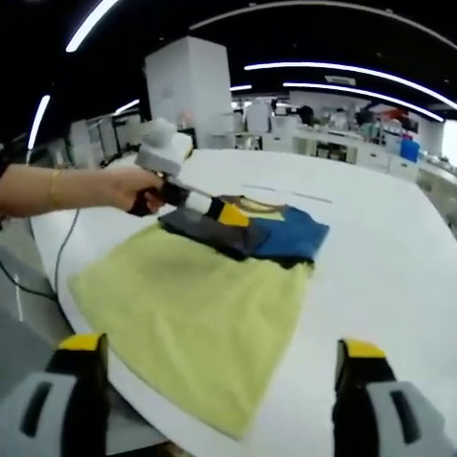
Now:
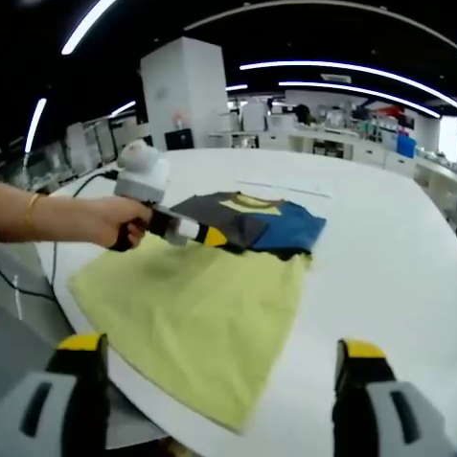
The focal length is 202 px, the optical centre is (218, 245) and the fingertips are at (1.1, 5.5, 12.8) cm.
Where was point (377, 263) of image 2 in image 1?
[378, 272]
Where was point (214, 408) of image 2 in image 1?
[214, 415]
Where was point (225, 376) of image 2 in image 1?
[226, 382]
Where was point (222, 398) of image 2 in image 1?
[223, 404]
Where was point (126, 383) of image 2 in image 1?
[127, 387]
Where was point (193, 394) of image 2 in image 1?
[193, 400]
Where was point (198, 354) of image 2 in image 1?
[199, 360]
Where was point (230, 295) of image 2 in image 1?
[231, 303]
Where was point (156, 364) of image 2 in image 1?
[157, 369]
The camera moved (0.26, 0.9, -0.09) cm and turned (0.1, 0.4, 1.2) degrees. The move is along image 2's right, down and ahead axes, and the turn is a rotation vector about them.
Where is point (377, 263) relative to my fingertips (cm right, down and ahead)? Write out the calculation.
In image 1: (378, 272)
Lens distortion: too large to triangulate
Depth by eye ≈ 24.2 cm
Right of the camera ≈ 24.5 cm
Down from the camera ≈ 2.8 cm
From the fingertips = (right, down, depth) - fingertips = (24.5, 2.8, 24.2) - (1.1, 5.5, 12.8) = (23.4, -2.7, 11.4) cm
Between the fingers? no
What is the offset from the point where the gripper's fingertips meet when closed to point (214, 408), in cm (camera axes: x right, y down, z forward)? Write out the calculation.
In image 1: (214, 415)
Lens distortion: too large to triangulate
Depth by eye ≈ 14.2 cm
Right of the camera ≈ -0.4 cm
Down from the camera ≈ 15.0 cm
From the fingertips = (right, down, depth) - fingertips = (-0.4, 15.0, 14.2) - (1.1, 5.5, 12.8) = (-1.5, 9.5, 1.4) cm
Between the fingers? no
